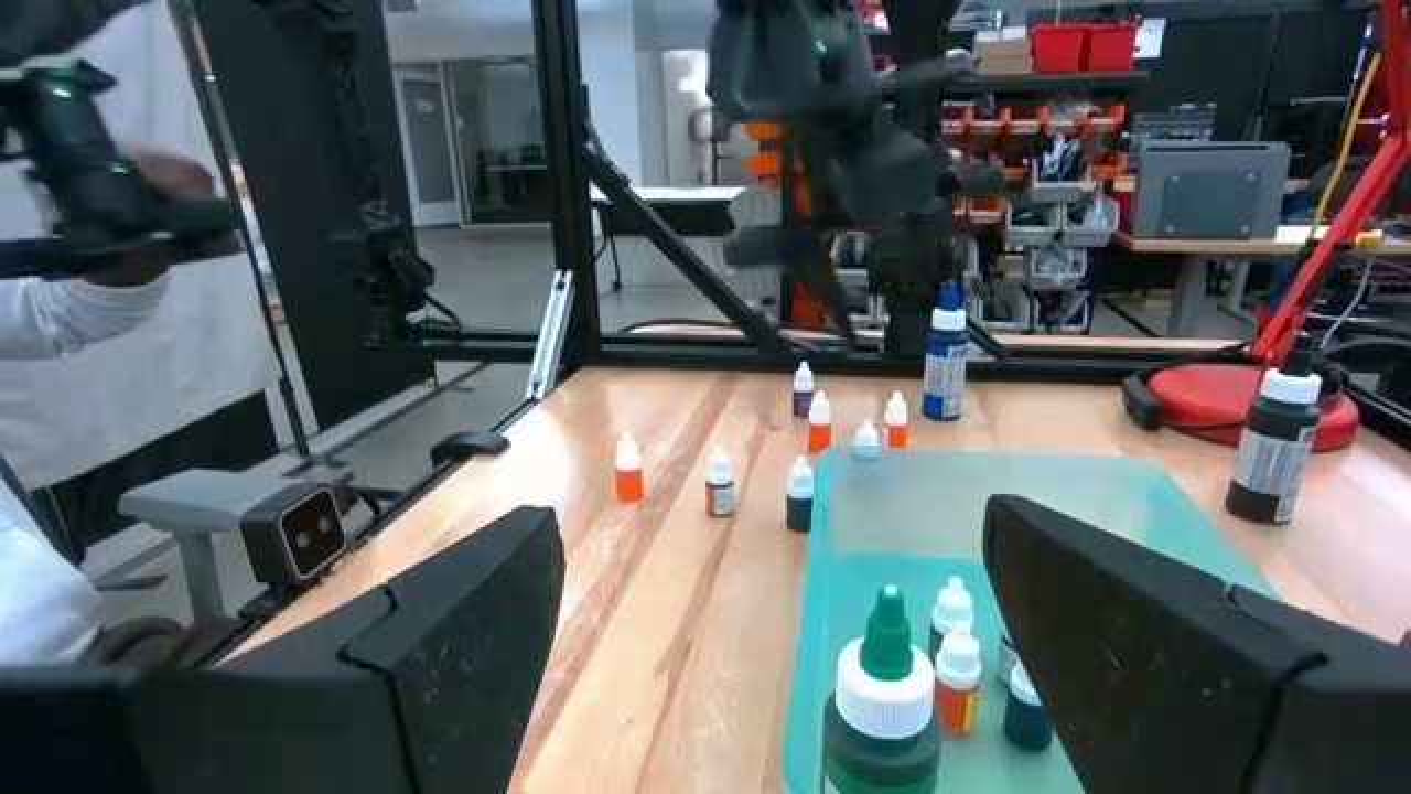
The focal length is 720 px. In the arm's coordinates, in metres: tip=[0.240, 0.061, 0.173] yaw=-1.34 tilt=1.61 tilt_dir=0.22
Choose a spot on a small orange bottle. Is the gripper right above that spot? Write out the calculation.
Small orange bottle: at (629, 455)
Where the gripper would land: below the picture
Offset right in the picture ≈ -0.068 m
Offset up in the picture ≈ 0.364 m
Picture right, in the arm's axes = (cos(yaw), sin(yaw)) = (cos(-1.34), sin(-1.34)) = (0.229, -0.973)
Picture up, in the arm's axes = (-sin(yaw), cos(yaw)) = (0.973, 0.229)
Move = offset right × picture right + offset up × picture up = -0.068 × (0.229, -0.973) + 0.364 × (0.973, 0.229) = (0.339, 0.150) m
Target = tip + move = (0.240, 0.061) + (0.339, 0.150) = (0.579, 0.211) m
Length of the move = √(0.339² + 0.150²) = 0.371 m
Lined up (within 0.02 m)? 0.371 ≥ 0.02, so no
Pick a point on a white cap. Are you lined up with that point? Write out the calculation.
White cap: at (957, 660)
Where the gripper would land: below the picture
Offset right in the picture ≈ 0.086 m
Offset up in the picture ≈ 0.145 m
Picture right, in the arm's axes = (cos(yaw), sin(yaw)) = (cos(-1.34), sin(-1.34)) = (0.229, -0.973)
Picture up, in the arm's axes = (-sin(yaw), cos(yaw)) = (0.973, 0.229)
Move = offset right × picture right + offset up × picture up = 0.086 × (0.229, -0.973) + 0.145 × (0.973, 0.229) = (0.161, -0.050) m
Target = tip + move = (0.240, 0.061) + (0.161, -0.050) = (0.401, 0.011) m
Length of the move = √(0.161² + (-0.050)²) = 0.169 m
Lined up (within 0.02 m)? 0.169 ≥ 0.02, so no
